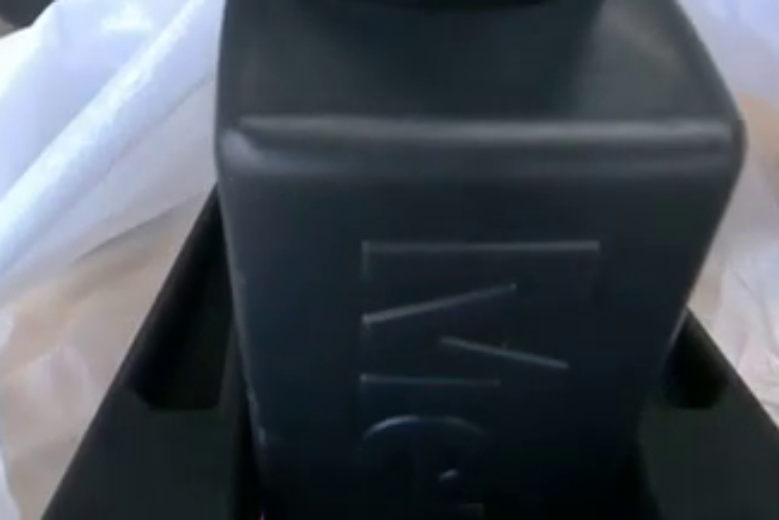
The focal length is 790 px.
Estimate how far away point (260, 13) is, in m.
0.061
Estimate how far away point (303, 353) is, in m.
0.063
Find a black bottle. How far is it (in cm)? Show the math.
Pixel: (478, 137)
Endpoints: (219, 172), (737, 172)
Size in pixels = 737 - 219 = 518 px
Actual size ≈ 3.5 cm
Depth = focal length × actual size / size in pixels = 790 × 3.5 / 518 = 5.3 cm
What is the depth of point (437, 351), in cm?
6.2
